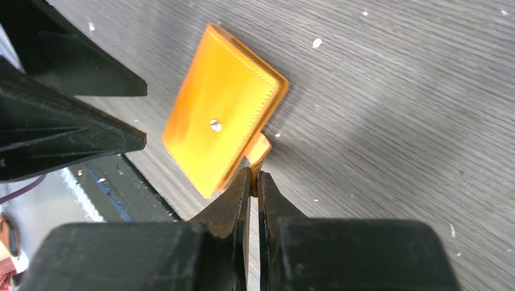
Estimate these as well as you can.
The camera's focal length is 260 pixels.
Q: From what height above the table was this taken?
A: 154 mm.
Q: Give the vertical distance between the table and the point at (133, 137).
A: 60 mm.
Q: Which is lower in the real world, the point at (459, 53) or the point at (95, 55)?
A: The point at (459, 53).
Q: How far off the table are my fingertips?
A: 35 mm.
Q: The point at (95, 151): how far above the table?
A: 77 mm.
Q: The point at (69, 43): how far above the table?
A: 75 mm.
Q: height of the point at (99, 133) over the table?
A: 78 mm.
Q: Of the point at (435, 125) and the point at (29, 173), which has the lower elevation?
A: The point at (435, 125).
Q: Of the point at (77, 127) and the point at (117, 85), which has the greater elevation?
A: The point at (77, 127).
